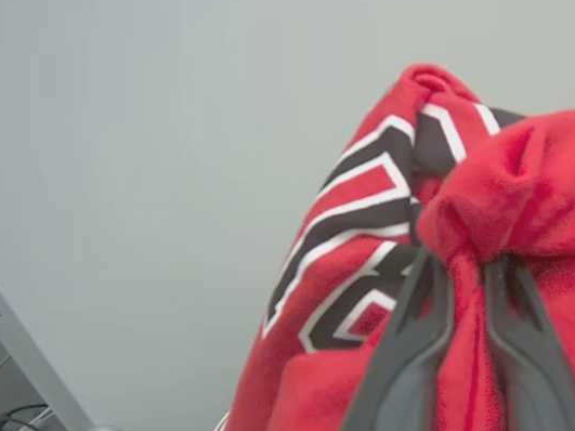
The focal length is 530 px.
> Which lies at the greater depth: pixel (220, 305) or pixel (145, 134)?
Pixel (220, 305) is further away.
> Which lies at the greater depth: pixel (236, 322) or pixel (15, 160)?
Pixel (236, 322) is further away.
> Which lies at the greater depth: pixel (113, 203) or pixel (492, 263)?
Pixel (113, 203) is further away.
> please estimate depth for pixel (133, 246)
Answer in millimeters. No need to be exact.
Maybe 574 mm.
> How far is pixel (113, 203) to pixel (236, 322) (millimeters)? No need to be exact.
Close to 179 mm.
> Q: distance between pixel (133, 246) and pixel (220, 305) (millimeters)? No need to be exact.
Roughly 107 mm in a straight line.
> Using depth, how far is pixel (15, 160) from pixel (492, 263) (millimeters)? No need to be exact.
It's about 516 mm.
